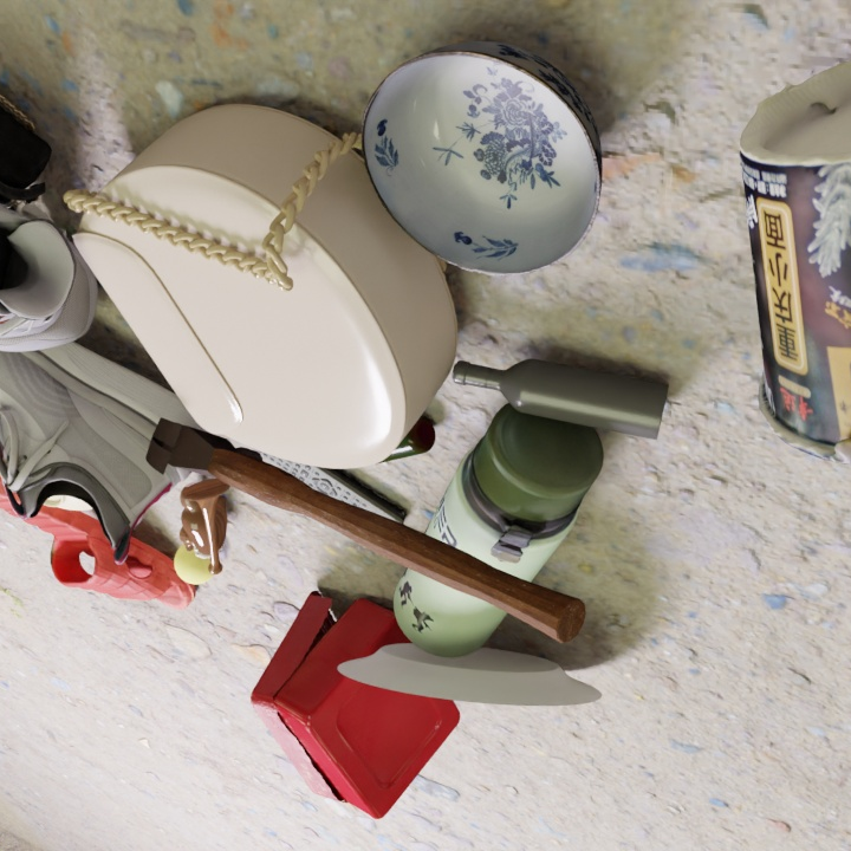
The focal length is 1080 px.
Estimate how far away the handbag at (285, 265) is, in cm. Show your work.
Edges: (168, 128), (394, 453)
Real span parallel to the image plane: about 22.4 cm
Span in pixels = sqrt((394 - 168)^2 + (453 - 128)^2) = 396 px
Distance from the camera = focal length * real span / span in pixels = 1080 * 22.4 / 396 = 61.1 cm
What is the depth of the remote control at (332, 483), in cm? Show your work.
Edges: (257, 453), (407, 512)
Real span parallel to the image plane: about 11.8 cm
Span in pixels = sqrt((407 - 257)^2 + (512 - 453)^2) = 161 px
Distance from the camera = focal length * real span / span in pixels = 1080 * 11.8 / 161 = 79.2 cm
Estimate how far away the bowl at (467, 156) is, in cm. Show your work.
Edges: (363, 153), (601, 153)
Real span parallel to the image plane: about 10.7 cm
Span in pixels = 601 - 363 = 238 px
Distance from the camera = focal length * real span / span in pixels = 1080 * 10.7 / 238 = 48.6 cm
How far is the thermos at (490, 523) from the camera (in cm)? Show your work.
Edges: (557, 420), (434, 655)
Real span parallel to the image plane: about 16.7 cm
Span in pixels = sqrt((557 - 434)^2 + (655 - 420)^2) = 265 px
Distance from the camera = focal length * real span / span in pixels = 1080 * 16.7 / 265 = 68.1 cm
